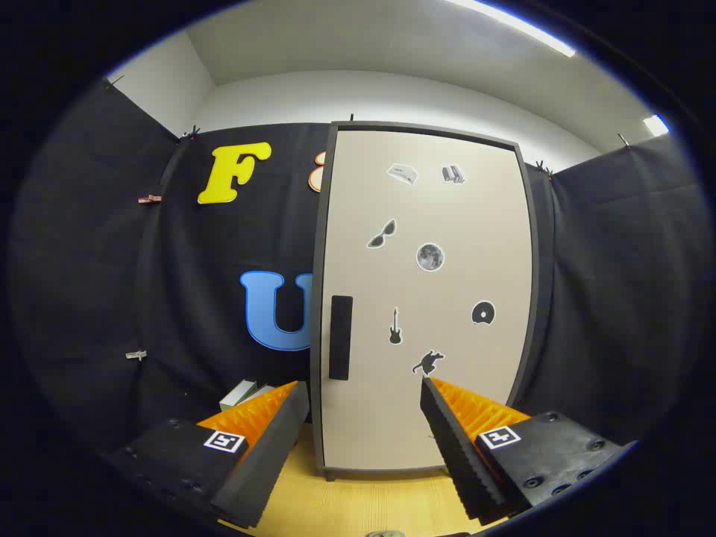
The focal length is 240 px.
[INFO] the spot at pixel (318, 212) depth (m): 0.38
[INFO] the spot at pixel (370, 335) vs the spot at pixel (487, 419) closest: spot at pixel (487, 419)
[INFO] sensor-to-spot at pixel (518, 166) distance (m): 0.37
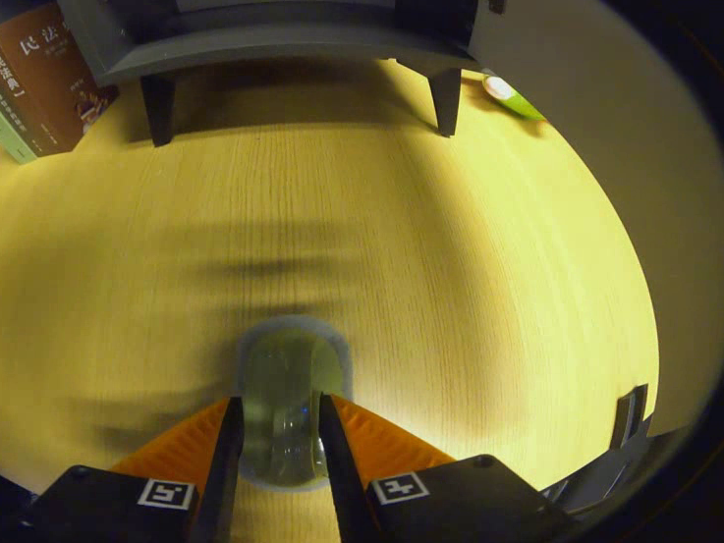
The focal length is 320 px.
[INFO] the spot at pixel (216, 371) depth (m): 0.18
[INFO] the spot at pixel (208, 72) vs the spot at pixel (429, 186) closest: spot at pixel (429, 186)
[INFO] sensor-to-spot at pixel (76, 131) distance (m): 0.25
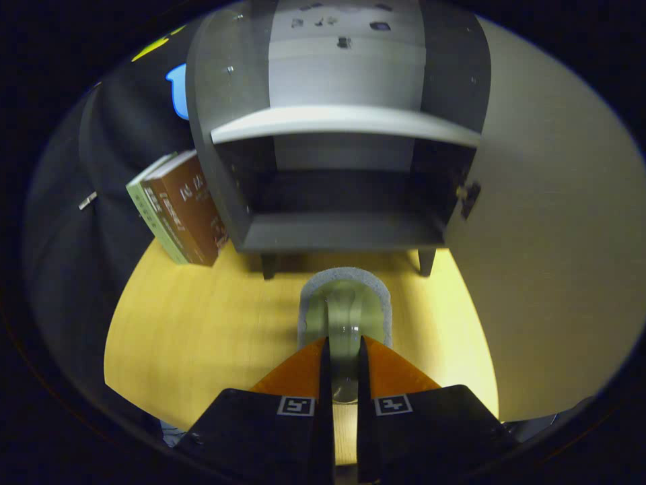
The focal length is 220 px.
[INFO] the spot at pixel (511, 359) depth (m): 0.13
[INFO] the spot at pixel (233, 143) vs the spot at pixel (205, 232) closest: spot at pixel (233, 143)
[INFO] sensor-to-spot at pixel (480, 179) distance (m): 0.21
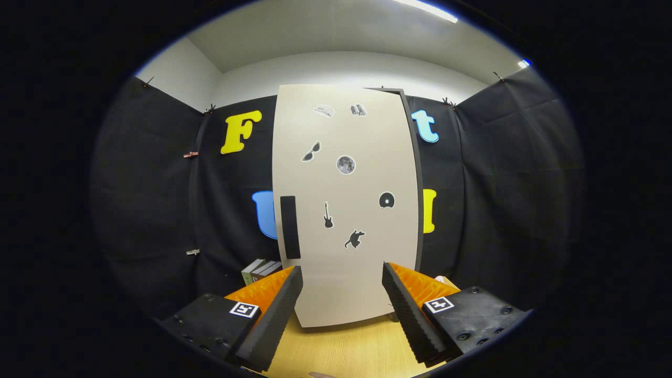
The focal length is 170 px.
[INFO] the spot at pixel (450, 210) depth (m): 0.91
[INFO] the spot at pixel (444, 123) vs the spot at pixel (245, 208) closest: spot at pixel (245, 208)
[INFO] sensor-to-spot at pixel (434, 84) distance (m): 0.91
